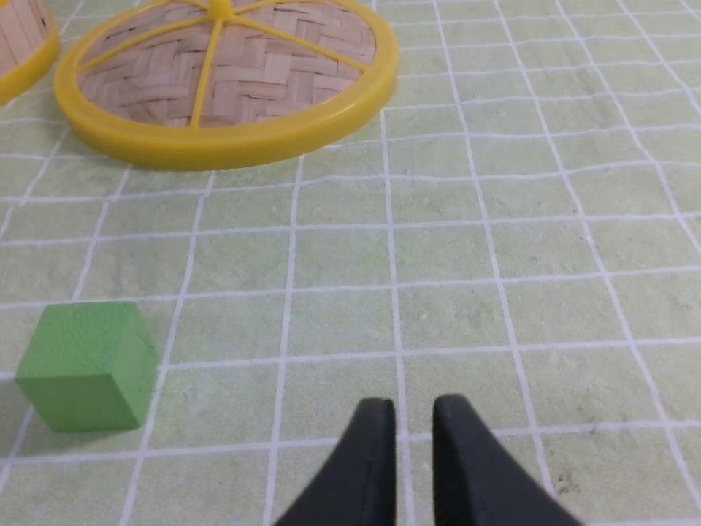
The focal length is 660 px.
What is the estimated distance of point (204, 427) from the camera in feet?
0.83

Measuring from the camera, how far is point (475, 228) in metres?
0.33

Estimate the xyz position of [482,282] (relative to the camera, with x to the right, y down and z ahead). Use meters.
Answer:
(0.060, 0.009, 0.300)

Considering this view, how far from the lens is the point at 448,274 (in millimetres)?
306

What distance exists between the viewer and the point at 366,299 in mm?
298

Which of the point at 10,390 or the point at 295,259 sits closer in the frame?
the point at 10,390

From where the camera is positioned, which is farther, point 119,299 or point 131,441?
point 119,299

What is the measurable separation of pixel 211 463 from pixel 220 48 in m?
0.26

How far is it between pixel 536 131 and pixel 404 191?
9.6 cm

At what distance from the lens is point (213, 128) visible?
0.37 meters

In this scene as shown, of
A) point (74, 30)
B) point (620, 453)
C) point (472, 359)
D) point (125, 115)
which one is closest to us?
point (620, 453)

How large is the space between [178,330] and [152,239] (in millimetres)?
65

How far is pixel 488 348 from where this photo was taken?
0.895 ft

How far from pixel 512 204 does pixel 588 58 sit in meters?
0.17

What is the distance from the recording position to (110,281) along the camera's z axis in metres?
0.32

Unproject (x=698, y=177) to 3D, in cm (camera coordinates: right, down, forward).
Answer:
(18.5, -4.5, 34.6)

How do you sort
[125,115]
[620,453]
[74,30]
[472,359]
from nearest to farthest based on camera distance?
[620,453] < [472,359] < [125,115] < [74,30]

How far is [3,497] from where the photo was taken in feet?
0.79

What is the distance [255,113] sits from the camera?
377mm

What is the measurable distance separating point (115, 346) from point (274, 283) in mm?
85

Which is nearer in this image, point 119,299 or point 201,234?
point 119,299

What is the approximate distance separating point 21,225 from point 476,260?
23.1 centimetres

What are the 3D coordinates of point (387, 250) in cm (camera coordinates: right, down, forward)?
(1.8, -0.6, 32.0)
